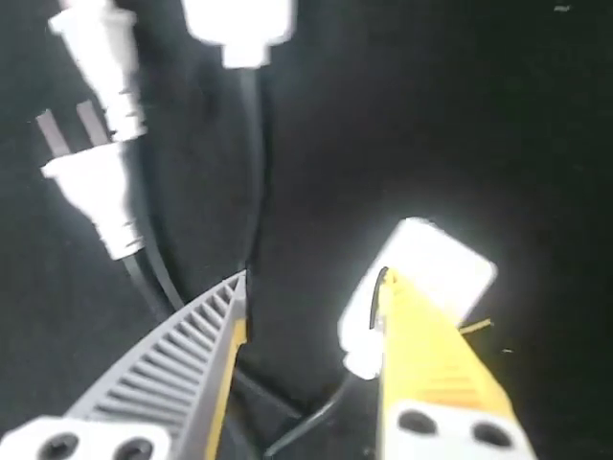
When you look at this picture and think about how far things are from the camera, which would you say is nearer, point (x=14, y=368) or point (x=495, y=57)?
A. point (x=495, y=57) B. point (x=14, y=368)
A.
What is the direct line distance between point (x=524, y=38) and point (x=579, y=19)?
18 mm
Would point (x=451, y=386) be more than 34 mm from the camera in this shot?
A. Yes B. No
A.
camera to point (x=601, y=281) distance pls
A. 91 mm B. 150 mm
B.
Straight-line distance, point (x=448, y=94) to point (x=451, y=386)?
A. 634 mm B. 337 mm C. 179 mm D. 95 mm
D.
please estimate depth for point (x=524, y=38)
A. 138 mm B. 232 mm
A.
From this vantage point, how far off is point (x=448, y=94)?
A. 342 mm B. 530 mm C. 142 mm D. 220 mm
C.
